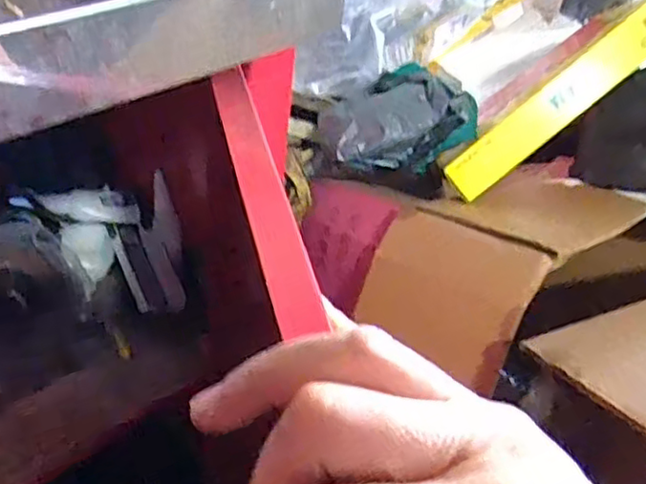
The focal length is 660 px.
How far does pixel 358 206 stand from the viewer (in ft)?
2.06

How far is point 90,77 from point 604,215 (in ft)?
1.61

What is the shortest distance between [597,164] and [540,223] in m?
0.15

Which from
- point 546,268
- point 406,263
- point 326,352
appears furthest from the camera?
point 406,263

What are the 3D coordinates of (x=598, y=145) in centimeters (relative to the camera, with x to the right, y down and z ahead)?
(27.7, -9.7, 67.6)

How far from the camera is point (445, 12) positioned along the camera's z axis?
75.6 centimetres

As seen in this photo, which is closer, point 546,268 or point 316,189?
point 546,268

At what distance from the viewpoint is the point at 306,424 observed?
16.8 centimetres

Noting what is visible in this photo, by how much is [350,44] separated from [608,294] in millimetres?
391

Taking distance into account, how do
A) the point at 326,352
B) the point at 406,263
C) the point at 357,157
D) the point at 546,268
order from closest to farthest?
the point at 326,352
the point at 546,268
the point at 406,263
the point at 357,157

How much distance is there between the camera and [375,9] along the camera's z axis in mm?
714

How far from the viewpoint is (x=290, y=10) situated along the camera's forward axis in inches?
12.58

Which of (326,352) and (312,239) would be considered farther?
(312,239)

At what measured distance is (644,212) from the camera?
609 mm

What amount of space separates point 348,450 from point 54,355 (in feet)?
1.24

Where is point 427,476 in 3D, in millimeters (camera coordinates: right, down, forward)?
(26, 59, 163)

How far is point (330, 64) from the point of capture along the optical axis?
0.72 metres

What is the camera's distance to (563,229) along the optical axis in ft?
1.86

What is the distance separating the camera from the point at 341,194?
64.9 centimetres

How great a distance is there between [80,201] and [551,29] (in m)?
0.71

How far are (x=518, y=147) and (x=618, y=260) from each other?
0.20 m

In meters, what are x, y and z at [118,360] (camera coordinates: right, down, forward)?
(-0.158, 0.092, 0.507)

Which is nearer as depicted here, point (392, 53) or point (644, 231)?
point (644, 231)
